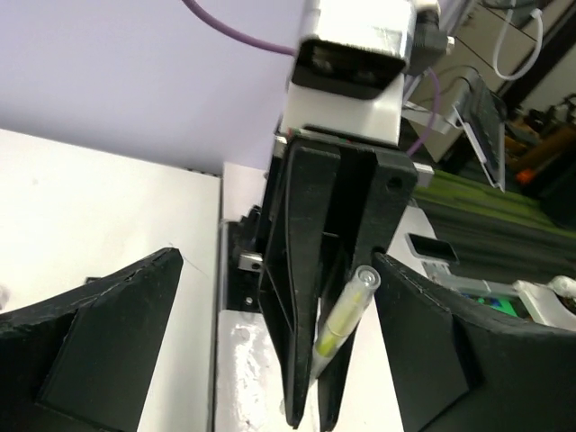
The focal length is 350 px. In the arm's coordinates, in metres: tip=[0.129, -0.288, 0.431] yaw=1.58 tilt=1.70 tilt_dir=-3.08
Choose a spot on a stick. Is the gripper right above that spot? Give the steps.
Stick: at (346, 310)
Going straight down, the gripper lands: below the picture
Offset right in the picture ~ 0.023 m
Offset up in the picture ~ -0.029 m (as if seen from straight overhead; perspective puts the point's pixel above the landing spot)
Picture right, in the arm's axes = (cos(yaw), sin(yaw)) = (cos(1.58), sin(1.58)) = (-0.009, 1.000)
Picture up, in the arm's axes = (-sin(yaw), cos(yaw)) = (-1.000, -0.009)
Move = offset right * picture right + offset up * picture up = 0.023 * (-0.009, 1.000) + (-0.029) * (-1.000, -0.009) = (0.029, 0.023) m
Target = tip + move = (0.129, -0.288) + (0.029, 0.023) = (0.158, -0.265) m
Distance to move = sqrt(0.029**2 + 0.023**2) = 0.037 m
Lined up (within 0.02 m)? 0.037 >= 0.02, so no
